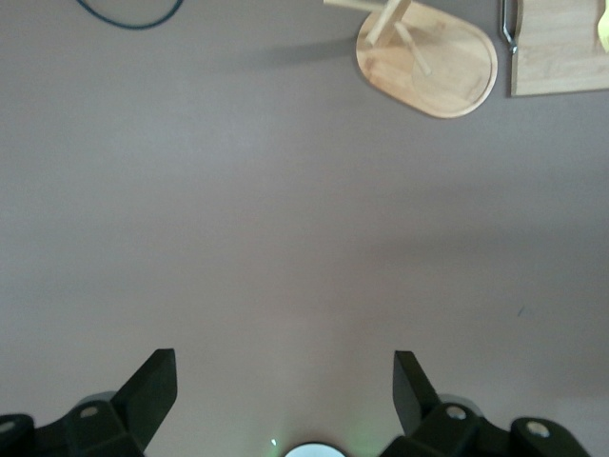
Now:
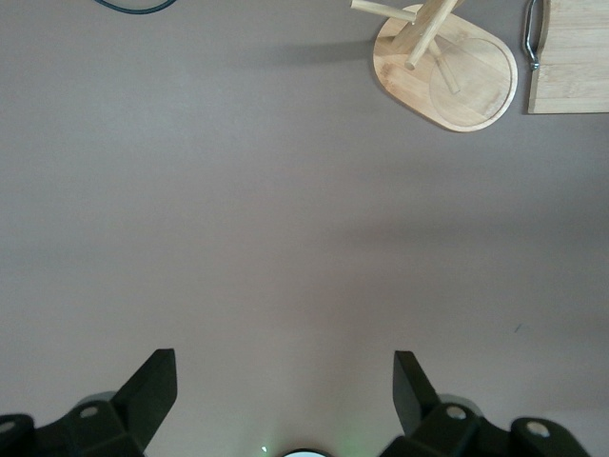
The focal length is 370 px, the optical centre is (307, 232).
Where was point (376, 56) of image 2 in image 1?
[359, 51]
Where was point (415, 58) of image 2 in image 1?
[374, 36]
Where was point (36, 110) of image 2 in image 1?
[52, 122]
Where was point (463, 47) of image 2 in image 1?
[442, 37]
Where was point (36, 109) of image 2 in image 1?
[52, 121]
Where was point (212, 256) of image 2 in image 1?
[215, 251]
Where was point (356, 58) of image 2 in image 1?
[341, 55]
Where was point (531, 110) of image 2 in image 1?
[514, 93]
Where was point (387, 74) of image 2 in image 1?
[371, 68]
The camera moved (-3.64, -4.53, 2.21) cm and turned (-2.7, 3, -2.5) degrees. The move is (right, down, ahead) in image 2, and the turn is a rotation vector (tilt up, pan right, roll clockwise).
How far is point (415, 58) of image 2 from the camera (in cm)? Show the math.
Match in image 1: (374, 36)
Lens distortion: small
Corrected for the turn = (374, 36) rotated by (2.7, -3, 2.5) degrees = (365, 18)
Shift in x = 365 - 415 = -50 px
Pixels from centre = 365 - 307 = 58 px
Depth = (focal length × move right - pixels from centre × move ahead) / shift = (370 × (-3.64) - 58 × 2.21) / (-50) = (-1346.8 - 128.18) / (-50) = -1474.98 / (-50) = 29.5 cm
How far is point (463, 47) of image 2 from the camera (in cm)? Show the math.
Match in image 1: (442, 37)
Lens distortion: small
Corrected for the turn = (442, 37) rotated by (2.7, -3, 2.5) degrees = (432, 24)
Shift in x = 432 - 463 = -31 px
Pixels from centre = 432 - 307 = 125 px
Depth = (focal length × move right - pixels from centre × move ahead) / shift = (370 × (-3.64) - 125 × 2.21) / (-31) = (-1346.8 - 276.25) / (-31) = -1623.05 / (-31) = 52.4 cm
